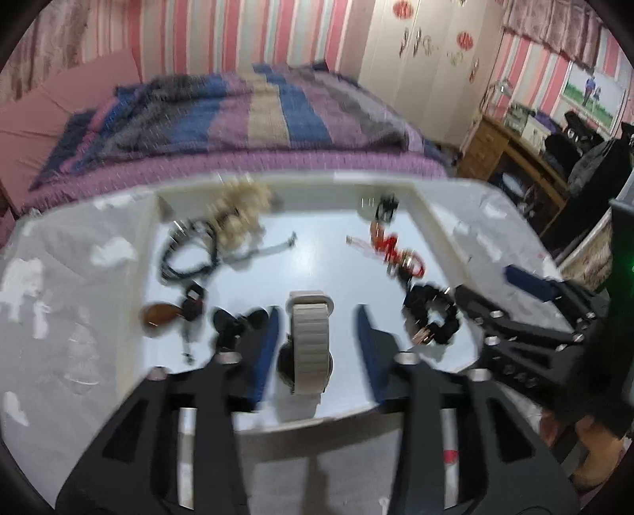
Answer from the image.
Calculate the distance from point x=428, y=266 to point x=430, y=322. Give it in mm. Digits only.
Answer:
72
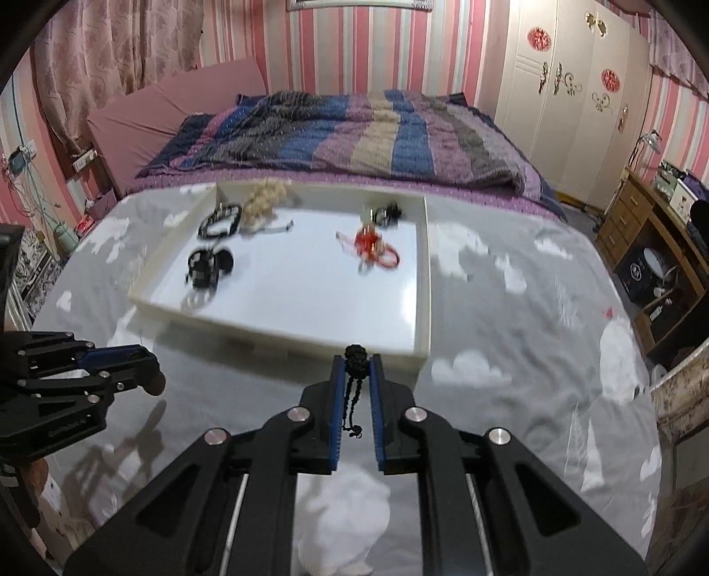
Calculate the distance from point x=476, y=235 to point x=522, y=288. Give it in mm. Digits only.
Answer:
100
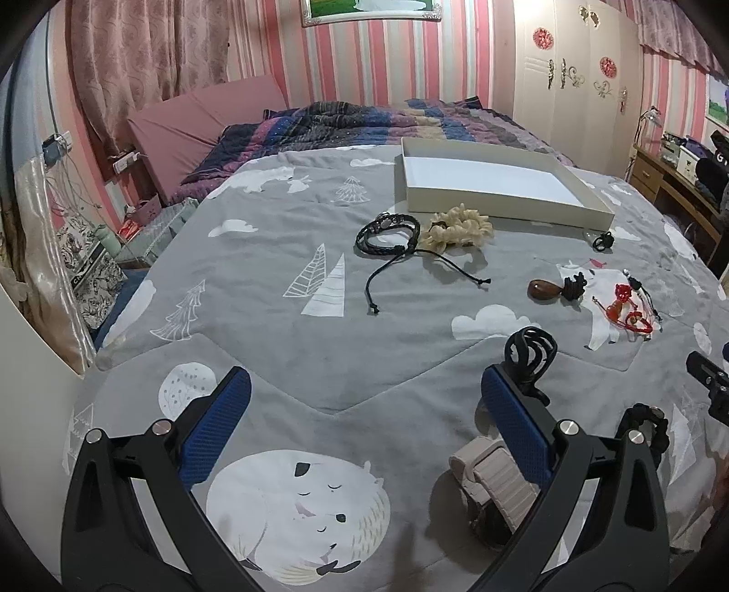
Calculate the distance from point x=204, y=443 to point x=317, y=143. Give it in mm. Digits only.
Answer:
1492
